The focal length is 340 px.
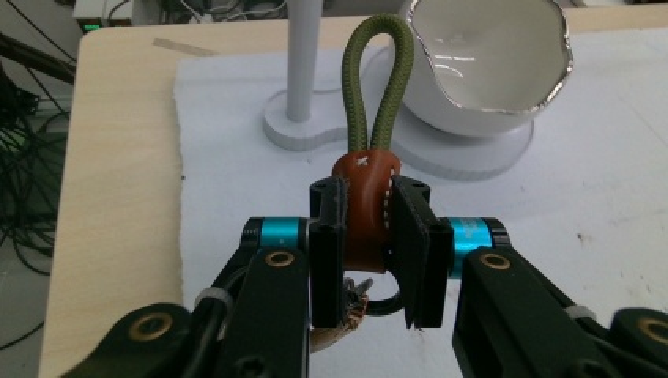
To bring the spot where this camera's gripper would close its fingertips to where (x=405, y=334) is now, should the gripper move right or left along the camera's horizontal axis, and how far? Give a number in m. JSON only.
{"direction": "right", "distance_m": 0.037}

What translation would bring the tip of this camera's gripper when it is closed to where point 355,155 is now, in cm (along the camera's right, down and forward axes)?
(-0.2, -2.0, 1.4)

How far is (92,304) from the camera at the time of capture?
22.2cm

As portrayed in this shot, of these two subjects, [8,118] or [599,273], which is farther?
[8,118]

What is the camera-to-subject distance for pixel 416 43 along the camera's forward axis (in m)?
0.23

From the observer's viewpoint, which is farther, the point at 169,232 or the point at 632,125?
the point at 632,125

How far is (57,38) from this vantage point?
3.992 ft

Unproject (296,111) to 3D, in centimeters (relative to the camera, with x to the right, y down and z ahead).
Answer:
(-3.0, -6.3, 27.6)

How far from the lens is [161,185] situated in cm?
27.3

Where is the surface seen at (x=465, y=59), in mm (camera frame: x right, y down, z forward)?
(119, -118, 310)

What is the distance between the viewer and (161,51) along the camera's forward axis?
349 mm

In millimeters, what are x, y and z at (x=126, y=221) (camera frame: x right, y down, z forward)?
(-155, 24, 254)

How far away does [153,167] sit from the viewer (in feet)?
0.92

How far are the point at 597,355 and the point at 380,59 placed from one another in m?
0.33

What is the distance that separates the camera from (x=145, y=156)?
0.28m

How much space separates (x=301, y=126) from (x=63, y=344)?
0.21m

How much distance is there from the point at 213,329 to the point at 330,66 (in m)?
0.30

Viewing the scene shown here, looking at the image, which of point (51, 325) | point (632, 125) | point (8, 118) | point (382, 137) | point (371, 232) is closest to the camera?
point (371, 232)

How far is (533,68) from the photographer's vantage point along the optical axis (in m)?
0.28

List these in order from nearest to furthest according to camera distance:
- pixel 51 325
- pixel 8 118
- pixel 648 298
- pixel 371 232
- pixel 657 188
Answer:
1. pixel 371 232
2. pixel 51 325
3. pixel 648 298
4. pixel 657 188
5. pixel 8 118

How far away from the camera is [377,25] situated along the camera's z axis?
0.477ft

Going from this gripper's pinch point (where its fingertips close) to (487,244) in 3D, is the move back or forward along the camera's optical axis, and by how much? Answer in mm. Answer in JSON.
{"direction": "back", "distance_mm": 33}

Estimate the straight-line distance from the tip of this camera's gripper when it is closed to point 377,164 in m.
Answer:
0.02

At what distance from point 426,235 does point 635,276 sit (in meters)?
0.29

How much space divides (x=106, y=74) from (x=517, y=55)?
376 mm

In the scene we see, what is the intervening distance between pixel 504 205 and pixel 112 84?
1.217 ft

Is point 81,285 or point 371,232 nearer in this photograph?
point 371,232
